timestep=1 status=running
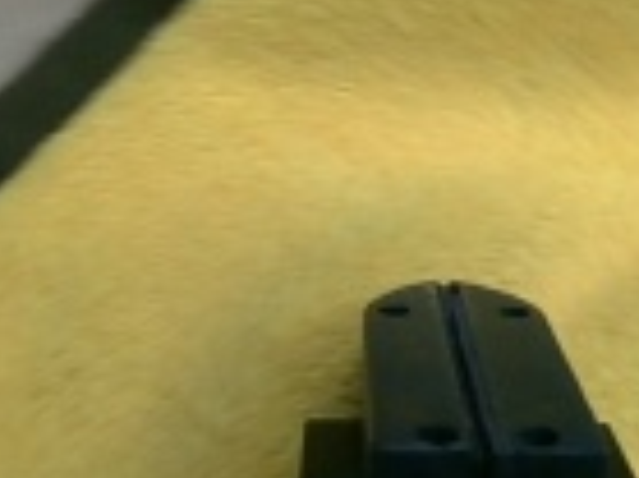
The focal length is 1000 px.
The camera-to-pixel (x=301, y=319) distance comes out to 13.0 cm.
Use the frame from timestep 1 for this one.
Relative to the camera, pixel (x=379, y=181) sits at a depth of 14.5 cm.
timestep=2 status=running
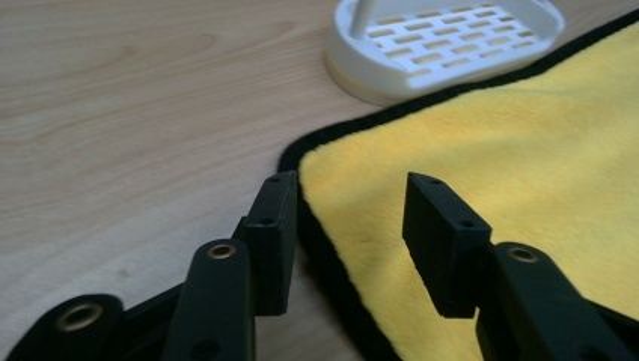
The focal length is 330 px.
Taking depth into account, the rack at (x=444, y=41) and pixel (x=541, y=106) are 7.0 cm apart.
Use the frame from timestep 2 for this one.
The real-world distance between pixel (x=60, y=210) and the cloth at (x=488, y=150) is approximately 19.2 cm.
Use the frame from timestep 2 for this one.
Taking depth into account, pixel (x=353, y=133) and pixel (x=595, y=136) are 15.3 cm apart.
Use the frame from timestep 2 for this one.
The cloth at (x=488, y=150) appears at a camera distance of 17.1 cm.
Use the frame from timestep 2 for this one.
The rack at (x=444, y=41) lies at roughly 19.8 cm from the camera.
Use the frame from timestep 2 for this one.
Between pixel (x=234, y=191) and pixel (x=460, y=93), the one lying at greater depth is pixel (x=460, y=93).
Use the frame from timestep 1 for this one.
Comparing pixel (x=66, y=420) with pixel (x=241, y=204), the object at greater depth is pixel (x=241, y=204).
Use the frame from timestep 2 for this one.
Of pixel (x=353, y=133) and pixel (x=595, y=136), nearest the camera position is pixel (x=353, y=133).
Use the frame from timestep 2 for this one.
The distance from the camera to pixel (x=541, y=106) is 19.3 cm.
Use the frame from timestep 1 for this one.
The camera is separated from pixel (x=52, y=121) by 14.3 cm.
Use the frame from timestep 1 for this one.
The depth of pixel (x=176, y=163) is 14.1 cm.
